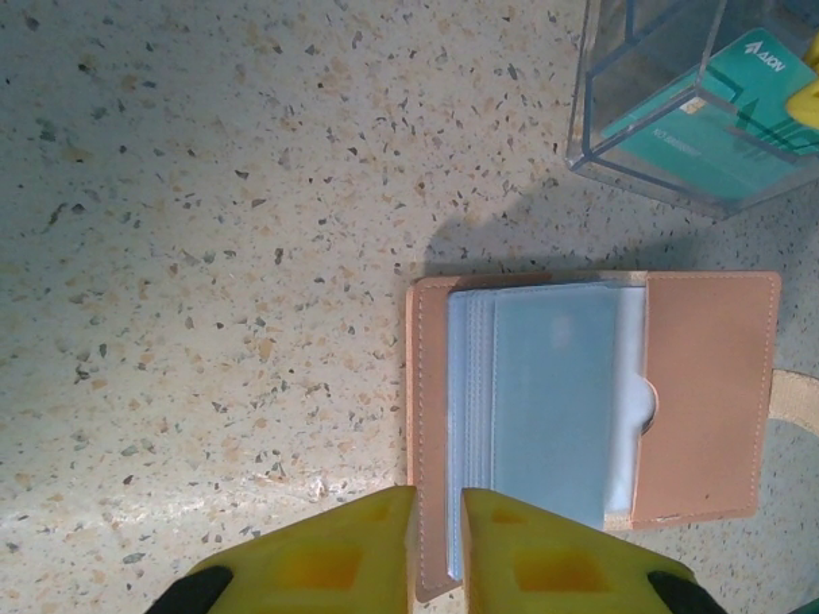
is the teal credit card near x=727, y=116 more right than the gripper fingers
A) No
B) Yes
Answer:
B
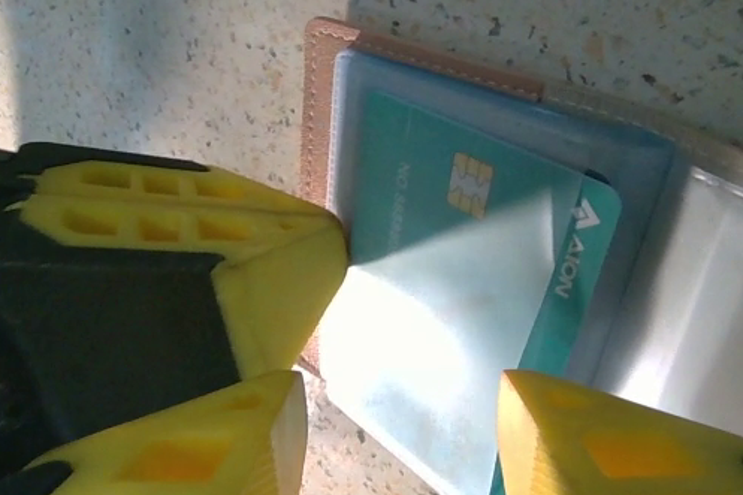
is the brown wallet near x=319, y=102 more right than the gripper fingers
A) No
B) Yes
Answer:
A
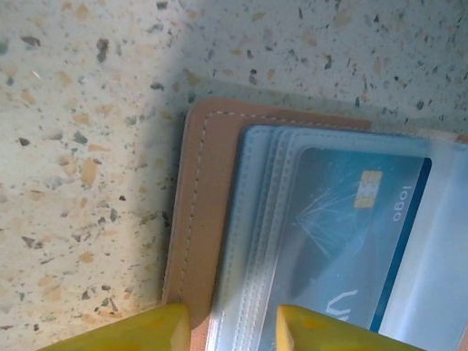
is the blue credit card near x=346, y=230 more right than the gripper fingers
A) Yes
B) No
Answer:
A
